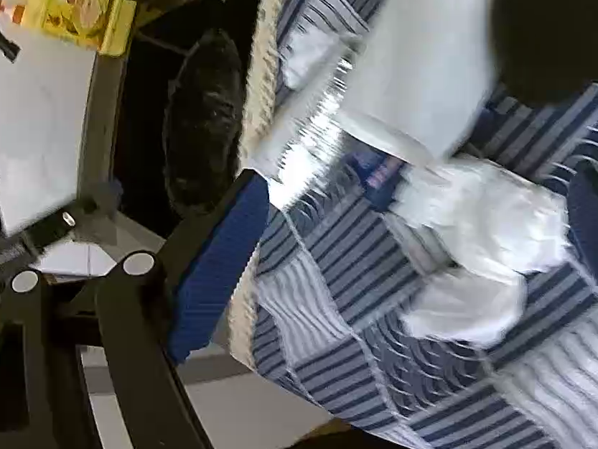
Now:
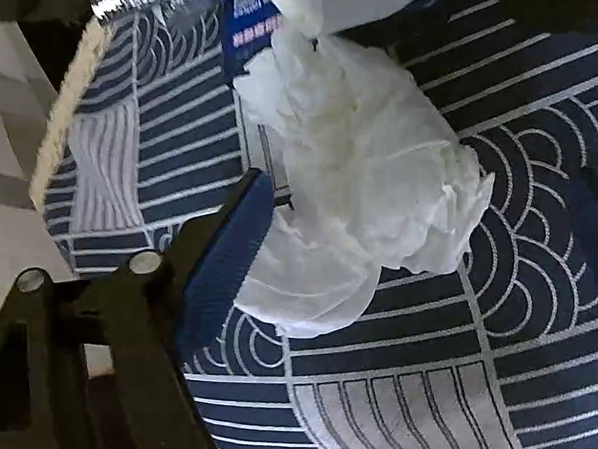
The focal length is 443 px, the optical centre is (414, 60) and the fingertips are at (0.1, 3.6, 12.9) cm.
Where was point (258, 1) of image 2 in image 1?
[377, 154]
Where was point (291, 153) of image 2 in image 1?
[443, 234]
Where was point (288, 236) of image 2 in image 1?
[458, 282]
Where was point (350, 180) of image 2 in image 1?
[485, 233]
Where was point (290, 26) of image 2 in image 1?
[414, 166]
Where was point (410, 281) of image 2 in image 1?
[542, 275]
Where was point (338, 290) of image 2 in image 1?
[500, 299]
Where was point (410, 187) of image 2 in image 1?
[519, 223]
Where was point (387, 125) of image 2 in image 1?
[492, 195]
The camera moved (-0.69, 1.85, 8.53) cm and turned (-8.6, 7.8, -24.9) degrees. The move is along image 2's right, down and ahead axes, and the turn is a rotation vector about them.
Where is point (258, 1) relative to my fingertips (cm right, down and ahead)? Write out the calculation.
Match in image 1: (377, 154)
Lens distortion: small
Without the rotation = (377, 154) rotated by (8.6, -7.8, 24.9) degrees = (296, 52)
Disparity in y = 52 − 1 = 51 px
Pixels from centre = 52 − 60 = -8 px
Depth = (focal length × move down − pixels from centre × move ahead) / disparity = (443 × 1.85 − (-8) × 8.53) / 51 = (819.55 − (-68.24)) / 51 = 887.79 / 51 = 17.4 cm
Right of the camera ≈ -6.5 cm
Down from the camera ≈ -2.5 cm
From the fingertips = (right, down, depth) − fingertips = (-6.5, -2.5, 17.4) − (0.1, 3.6, 12.9) = (-6.6, -6.1, 4.5) cm
Would closing now pinch that exact spot? no
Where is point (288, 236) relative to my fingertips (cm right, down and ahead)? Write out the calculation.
Match in image 1: (458, 282)
Lens distortion: too large to triangulate
Estimated depth ≈ 12.3 cm
Right of the camera ≈ -3.8 cm
Down from the camera ≈ 5.3 cm
From the fingertips = (right, down, depth) − fingertips = (-3.8, 5.3, 12.3) − (0.1, 3.6, 12.9) = (-3.9, 1.7, -0.6) cm
Would closing now pinch that exact spot? maybe
